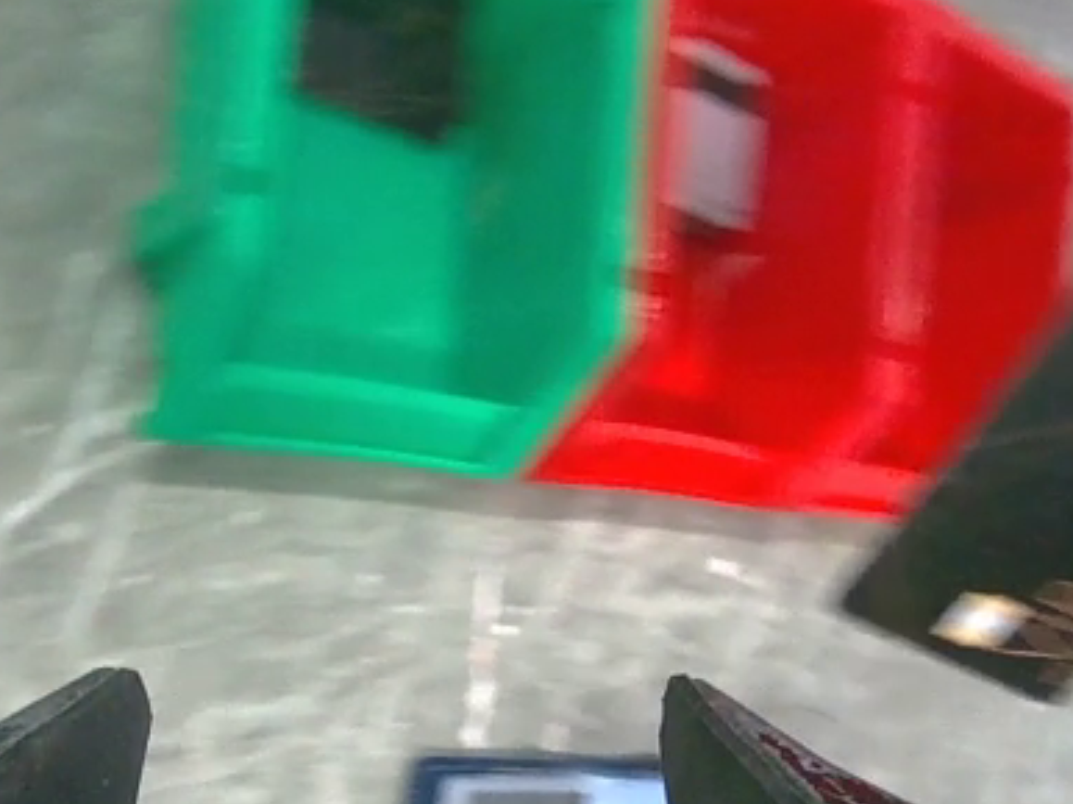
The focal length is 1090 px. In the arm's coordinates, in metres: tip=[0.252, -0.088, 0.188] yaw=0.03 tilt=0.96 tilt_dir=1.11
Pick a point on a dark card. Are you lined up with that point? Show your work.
Dark card: pixel (385, 23)
Going straight down, the gripper lands at: (92, 596)
Offset right in the picture ≈ 0.091 m
Offset up in the picture ≈ 0.173 m
Picture right, in the arm's axes = (cos(yaw), sin(yaw)) = (cos(0.03), sin(0.03)) = (1.000, 0.030)
Picture up, in the arm's axes = (-sin(yaw), cos(yaw)) = (-0.030, 1.000)
Move = offset right × picture right + offset up × picture up = 0.091 × (1.000, 0.030) + 0.173 × (-0.030, 1.000) = (0.086, 0.176) m
Target = tip + move = (0.252, -0.088) + (0.086, 0.176) = (0.338, 0.088) m
Length of the move = √(0.086² + 0.176²) = 0.196 m
Lined up (within 0.02 m)? 0.196 ≥ 0.02, so no
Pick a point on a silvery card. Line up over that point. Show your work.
Silvery card: pixel (718, 134)
Going straight down, the gripper lands at: (92, 596)
Offset right in the picture ≈ 0.225 m
Offset up in the picture ≈ 0.159 m
Picture right, in the arm's axes = (cos(yaw), sin(yaw)) = (cos(0.03), sin(0.03)) = (1.000, 0.030)
Picture up, in the arm's axes = (-sin(yaw), cos(yaw)) = (-0.030, 1.000)
Move = offset right × picture right + offset up × picture up = 0.225 × (1.000, 0.030) + 0.159 × (-0.030, 1.000) = (0.220, 0.166) m
Target = tip + move = (0.252, -0.088) + (0.220, 0.166) = (0.472, 0.078) m
Length of the move = √(0.220² + 0.166²) = 0.276 m
Lined up to begin with (within 0.02 m)? 0.276 ≥ 0.02, so no
